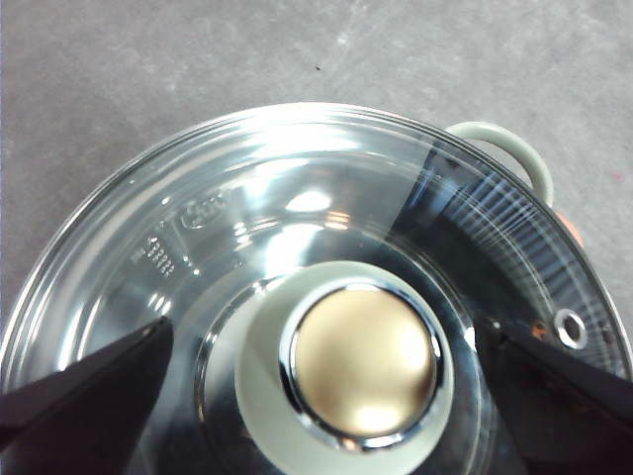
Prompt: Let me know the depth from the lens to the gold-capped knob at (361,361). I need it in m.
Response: 0.125

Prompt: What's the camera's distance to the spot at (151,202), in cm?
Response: 19.7

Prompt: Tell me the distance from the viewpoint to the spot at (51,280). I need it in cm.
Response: 17.3

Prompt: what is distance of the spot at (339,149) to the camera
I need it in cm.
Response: 22.2

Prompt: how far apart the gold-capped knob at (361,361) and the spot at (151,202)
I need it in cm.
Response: 12.3

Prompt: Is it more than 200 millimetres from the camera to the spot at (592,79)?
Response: yes

